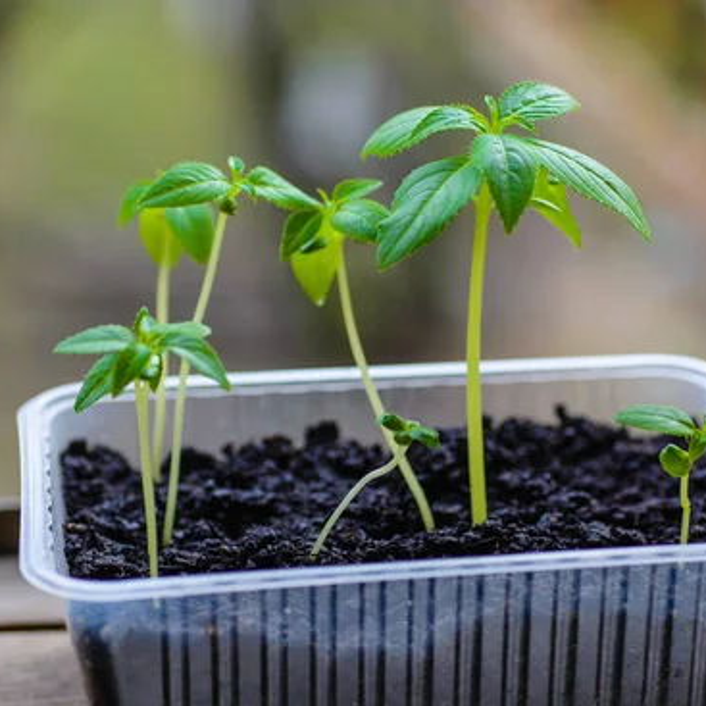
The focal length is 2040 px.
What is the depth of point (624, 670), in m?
0.456
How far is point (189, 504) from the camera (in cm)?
50.2
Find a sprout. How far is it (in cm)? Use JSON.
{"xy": [695, 451], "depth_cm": 45.6}
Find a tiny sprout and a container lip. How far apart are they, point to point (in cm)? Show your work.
Tiny sprout: at (489, 189), depth ≈ 42.6 cm
Container lip: at (416, 568), depth ≈ 43.6 cm
Difference in the image plane ≈ 8.1 cm
Depth difference = 43.6 − 42.6 = 1.0 cm
Total distance = √(difference in the image plane² + depth difference²) = √(8.1² + 1.0²) = 8.2 cm
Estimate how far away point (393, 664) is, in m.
0.446
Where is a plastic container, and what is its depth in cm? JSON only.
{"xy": [424, 616], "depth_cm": 44.2}
